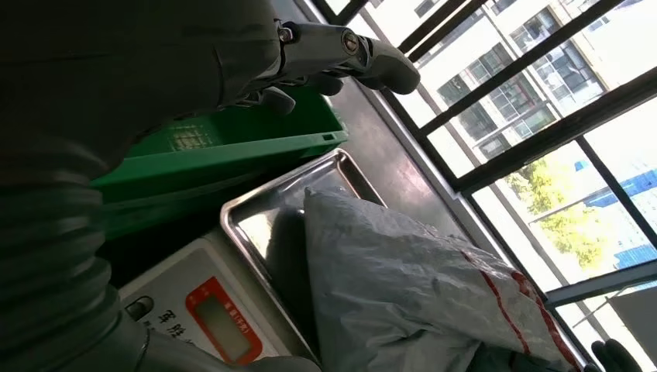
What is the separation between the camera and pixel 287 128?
18.15 inches
